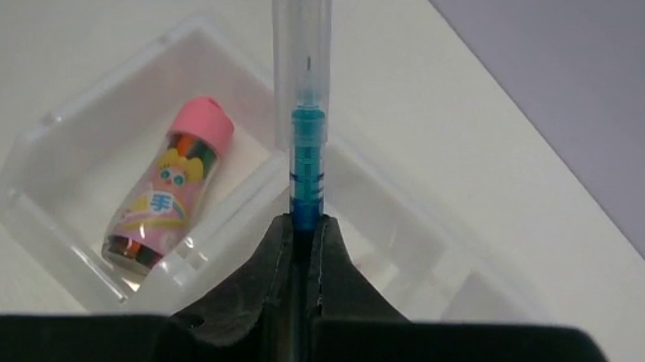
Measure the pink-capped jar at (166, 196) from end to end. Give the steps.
Real size ≈ 12.3 cm
Opposite edges: (123, 267), (221, 109)
Size in the image = √((221 − 123)² + (267 − 109)²) = 186 px
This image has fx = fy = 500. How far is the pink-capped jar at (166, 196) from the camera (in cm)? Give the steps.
Distance = focal length × real size / size in the image = 500 × 12.3 / 186 = 33.1 cm
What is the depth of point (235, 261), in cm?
29.8
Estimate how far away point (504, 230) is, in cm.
42.2
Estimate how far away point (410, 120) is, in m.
0.44
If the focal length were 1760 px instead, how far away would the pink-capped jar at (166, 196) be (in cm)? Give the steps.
Distance = focal length × real size / size in the image = 1760 × 12.3 / 186 = 116.4 cm
